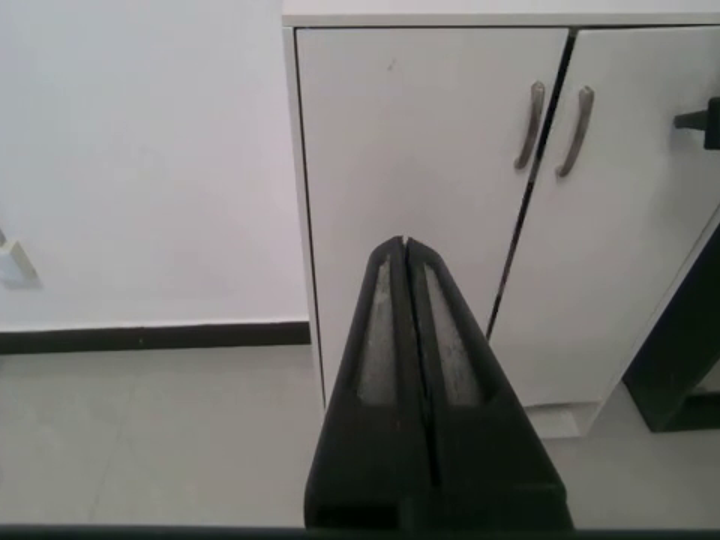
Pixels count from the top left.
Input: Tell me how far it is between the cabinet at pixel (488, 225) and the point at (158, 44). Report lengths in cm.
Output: 55.3
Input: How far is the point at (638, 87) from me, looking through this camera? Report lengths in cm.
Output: 51.2
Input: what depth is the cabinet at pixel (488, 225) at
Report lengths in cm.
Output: 62.0
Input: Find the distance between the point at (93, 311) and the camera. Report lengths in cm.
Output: 109.9
